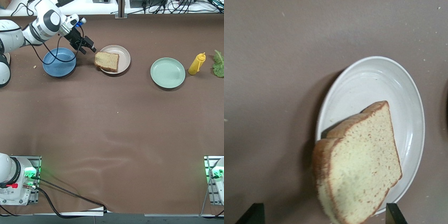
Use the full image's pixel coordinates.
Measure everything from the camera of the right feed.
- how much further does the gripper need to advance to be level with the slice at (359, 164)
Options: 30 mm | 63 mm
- 63 mm
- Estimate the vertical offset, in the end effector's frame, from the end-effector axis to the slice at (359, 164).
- up: 18 mm
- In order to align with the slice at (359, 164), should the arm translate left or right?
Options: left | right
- right
